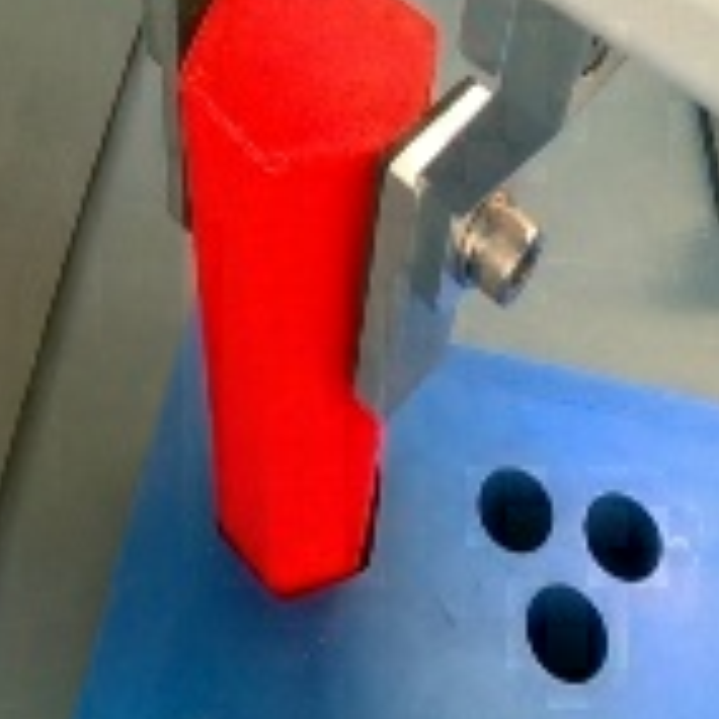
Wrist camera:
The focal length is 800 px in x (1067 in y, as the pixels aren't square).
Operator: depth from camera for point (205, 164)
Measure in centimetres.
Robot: It's roughly 12.9 centimetres from the lens.
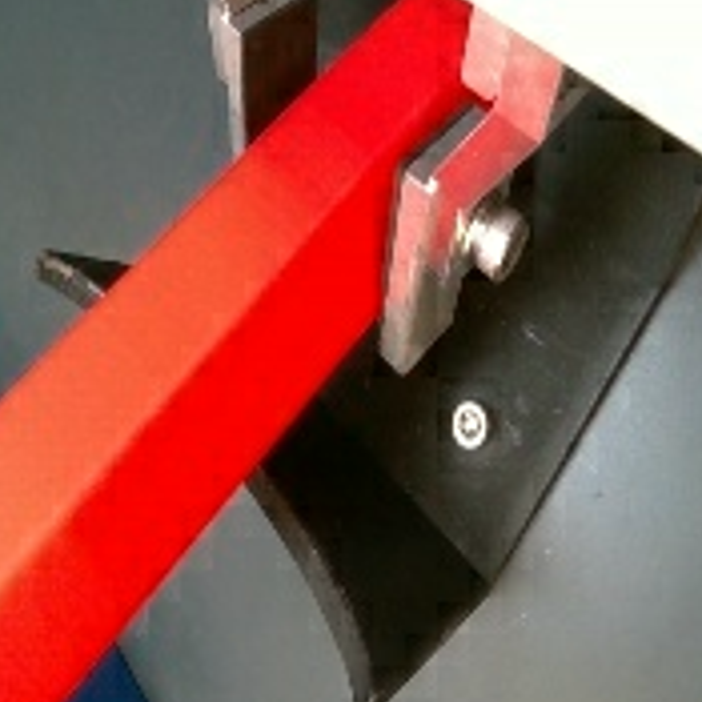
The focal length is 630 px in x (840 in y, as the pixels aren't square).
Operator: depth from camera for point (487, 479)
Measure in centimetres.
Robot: It's roughly 17.3 centimetres from the lens.
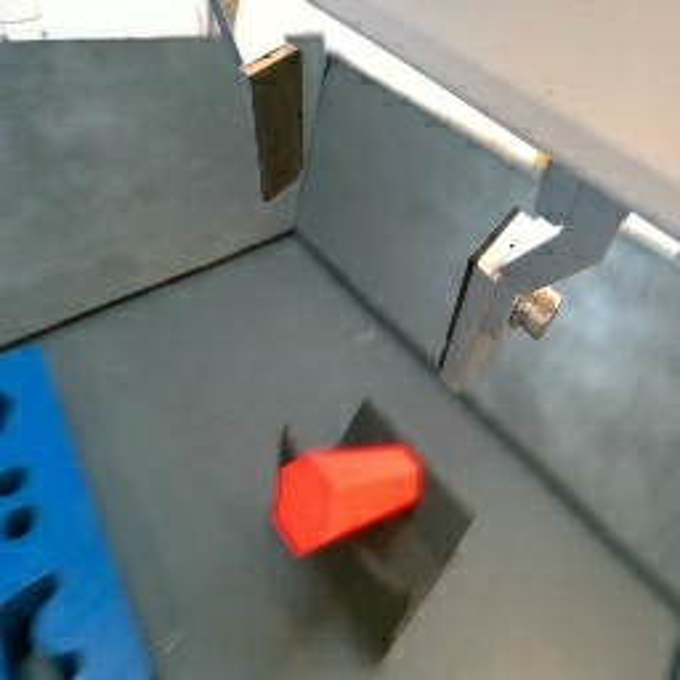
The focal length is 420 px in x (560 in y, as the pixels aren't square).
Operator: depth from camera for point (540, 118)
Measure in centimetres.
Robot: It's roughly 6.6 centimetres from the lens.
